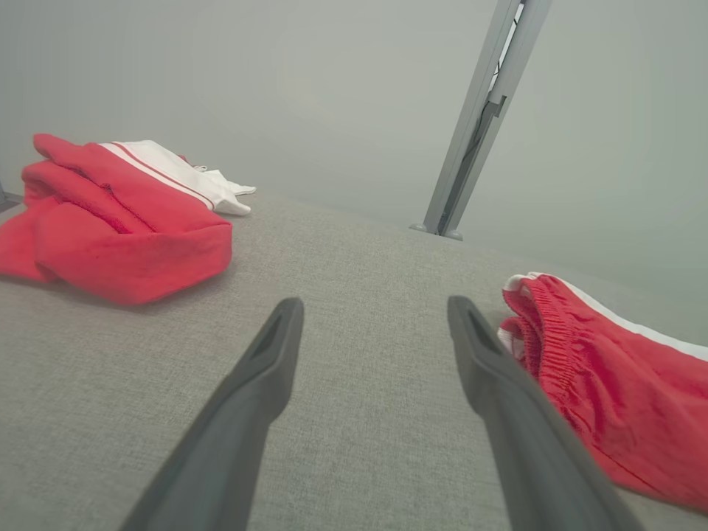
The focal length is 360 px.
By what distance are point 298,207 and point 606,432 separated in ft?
1.135

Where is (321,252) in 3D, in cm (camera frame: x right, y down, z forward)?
(-2.9, -1.2, 33.4)

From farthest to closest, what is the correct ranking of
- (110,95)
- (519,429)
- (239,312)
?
(110,95), (239,312), (519,429)

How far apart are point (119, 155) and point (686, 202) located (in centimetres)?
86.1

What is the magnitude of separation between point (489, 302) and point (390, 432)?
0.531 feet

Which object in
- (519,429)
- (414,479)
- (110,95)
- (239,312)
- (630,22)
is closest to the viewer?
(519,429)

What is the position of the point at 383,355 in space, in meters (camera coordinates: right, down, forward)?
(0.020, 0.060, 0.243)

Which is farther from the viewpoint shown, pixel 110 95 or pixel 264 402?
pixel 110 95

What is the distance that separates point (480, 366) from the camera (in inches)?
2.92

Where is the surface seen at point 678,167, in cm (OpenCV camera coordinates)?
(56.4, -17.0, 57.6)

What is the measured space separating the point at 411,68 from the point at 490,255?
0.339m

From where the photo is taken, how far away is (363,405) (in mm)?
211

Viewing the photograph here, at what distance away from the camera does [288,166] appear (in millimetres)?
675

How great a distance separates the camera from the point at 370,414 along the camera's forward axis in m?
0.207

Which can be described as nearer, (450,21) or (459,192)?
(450,21)

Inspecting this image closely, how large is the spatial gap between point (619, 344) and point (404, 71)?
499mm

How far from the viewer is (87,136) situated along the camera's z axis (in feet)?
2.265

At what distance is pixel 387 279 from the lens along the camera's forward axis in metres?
0.314

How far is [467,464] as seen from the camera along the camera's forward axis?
0.631 feet

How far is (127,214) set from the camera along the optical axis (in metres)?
0.272

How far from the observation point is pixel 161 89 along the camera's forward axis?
0.624m

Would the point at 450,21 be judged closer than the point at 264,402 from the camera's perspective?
No

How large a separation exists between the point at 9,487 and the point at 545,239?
2.502ft
